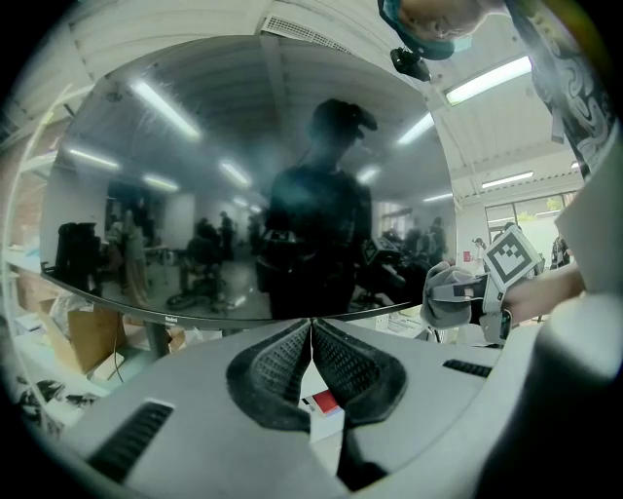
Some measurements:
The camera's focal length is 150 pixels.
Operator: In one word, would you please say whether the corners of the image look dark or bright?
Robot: Dark.
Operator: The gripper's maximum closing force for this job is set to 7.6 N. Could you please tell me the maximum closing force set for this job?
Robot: 7.6 N.
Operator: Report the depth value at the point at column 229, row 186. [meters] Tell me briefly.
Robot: It's 0.169m away.
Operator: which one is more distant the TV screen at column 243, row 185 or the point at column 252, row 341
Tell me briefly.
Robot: The farther one is the TV screen at column 243, row 185.
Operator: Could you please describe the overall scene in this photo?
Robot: A wide, fisheye view shows a gripper with dark, textured fingers in front of a large screen in an indoor workspace. A person in a cap leans in at the upper right, and the screen reflects people and ceiling lights. Shelving and a cardboard box can be seen on the left.
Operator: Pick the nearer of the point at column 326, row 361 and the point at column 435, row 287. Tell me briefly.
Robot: It looks like the point at column 326, row 361 is nearer.
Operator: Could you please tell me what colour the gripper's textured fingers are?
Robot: The gripper's textured fingers are black.
